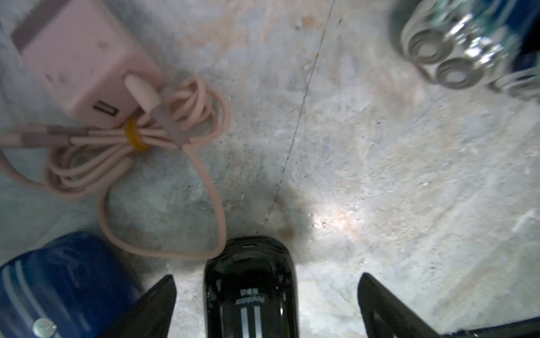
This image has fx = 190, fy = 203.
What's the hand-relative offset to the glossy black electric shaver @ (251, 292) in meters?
0.008m left; 0.014m down; 0.003m forward
